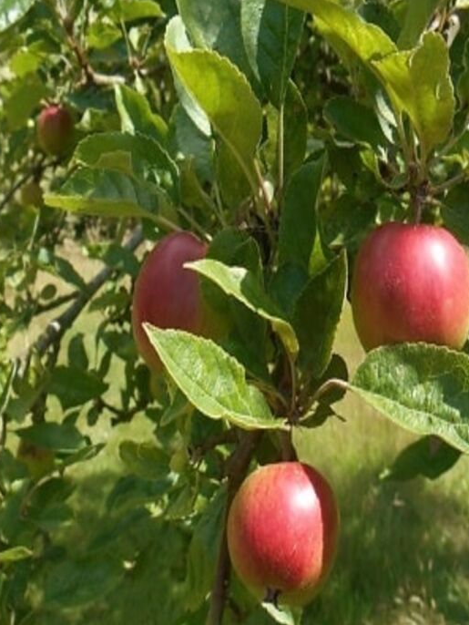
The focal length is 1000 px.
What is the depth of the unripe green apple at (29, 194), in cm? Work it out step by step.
Edges: (32, 180), (32, 208)
Actual size ≈ 4.7 cm
Apparent size = 208 - 180 = 28 px
Depth = focal length * actual size / apparent size = 1000 * 4.7 / 28 = 167.9 cm
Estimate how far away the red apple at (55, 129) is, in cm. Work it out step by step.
Edges: (55, 104), (55, 155)
Actual size ≈ 6.9 cm
Apparent size = 155 - 104 = 51 px
Depth = focal length * actual size / apparent size = 1000 * 6.9 / 51 = 135.3 cm
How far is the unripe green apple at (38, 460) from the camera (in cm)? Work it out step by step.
Edges: (35, 445), (35, 479)
Actual size ≈ 4.0 cm
Apparent size = 479 - 445 = 34 px
Depth = focal length * actual size / apparent size = 1000 * 4.0 / 34 = 117.6 cm
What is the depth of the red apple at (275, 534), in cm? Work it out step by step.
Edges: (287, 461), (288, 604)
Actual size ≈ 7.6 cm
Apparent size = sqrt((288 - 287)^2 + (604 - 461)^2) = 143 px
Depth = focal length * actual size / apparent size = 1000 * 7.6 / 143 = 53.1 cm
